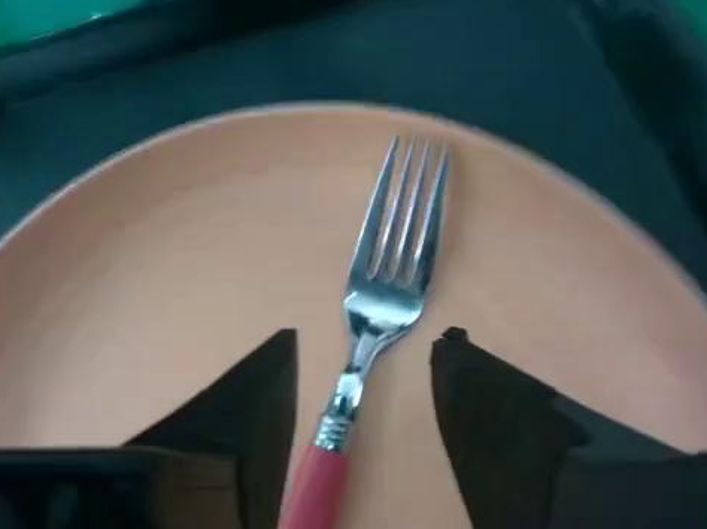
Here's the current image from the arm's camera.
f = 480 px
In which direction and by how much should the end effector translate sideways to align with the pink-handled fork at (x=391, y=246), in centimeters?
Right 1.5 centimeters
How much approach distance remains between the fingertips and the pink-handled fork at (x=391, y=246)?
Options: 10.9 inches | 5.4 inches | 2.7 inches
2.7 inches
